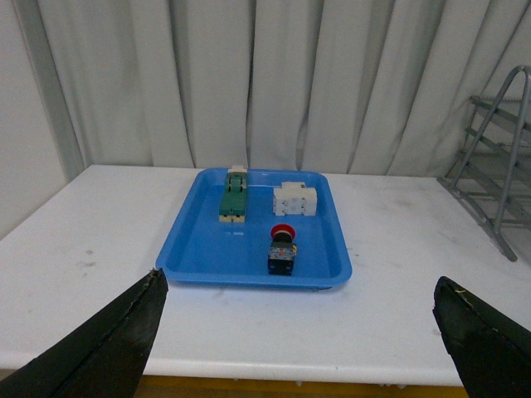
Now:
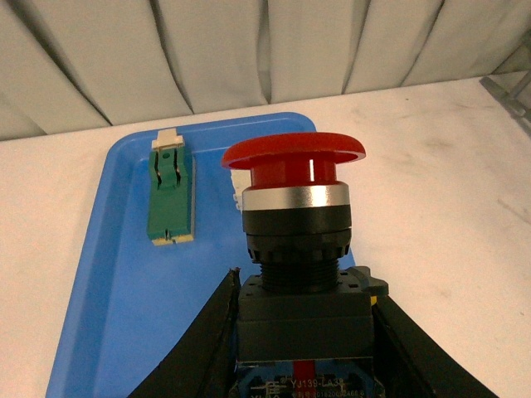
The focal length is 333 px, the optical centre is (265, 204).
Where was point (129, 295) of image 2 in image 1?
[201, 241]
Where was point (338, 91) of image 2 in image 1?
[344, 171]
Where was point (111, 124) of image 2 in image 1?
[195, 167]
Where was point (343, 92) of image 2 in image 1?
[347, 172]
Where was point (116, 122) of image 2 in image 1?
[199, 166]
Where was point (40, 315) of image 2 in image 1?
[143, 243]
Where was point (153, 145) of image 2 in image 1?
[229, 171]
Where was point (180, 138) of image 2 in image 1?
[245, 170]
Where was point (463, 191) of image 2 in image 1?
[416, 225]
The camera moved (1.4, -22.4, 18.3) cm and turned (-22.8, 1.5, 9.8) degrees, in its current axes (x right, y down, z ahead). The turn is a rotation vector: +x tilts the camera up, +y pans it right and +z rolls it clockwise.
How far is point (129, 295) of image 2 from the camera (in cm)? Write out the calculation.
In image 1: (201, 241)
Lens distortion: small
With the camera's turn undone = (201, 241) rotated by (22.8, -1.5, -9.8) degrees = (186, 118)
Parallax in y = 118 - 295 = -177 px
Pixels from centre = 118 - 204 = -86 px
Depth = (focal length · move down - pixels from centre · move ahead) / parallax = (333 · (-22.4) - (-86) · 18.3) / (-177) = (-7459.2 - (-1573.8)) / (-177) = -5885.4 / (-177) = 33.3 cm
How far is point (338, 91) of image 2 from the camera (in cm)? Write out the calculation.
In image 1: (344, 171)
Lens distortion: small
With the camera's turn undone = (344, 171) rotated by (22.8, -1.5, -9.8) degrees = (325, 10)
Parallax in y = 10 - 91 = -81 px
Pixels from centre = 10 - 204 = -194 px
Depth = (focal length · move down - pixels from centre · move ahead) / parallax = (333 · (-22.4) - (-194) · 18.3) / (-81) = (-7459.2 - (-3550.2)) / (-81) = -3909 / (-81) = 48.3 cm
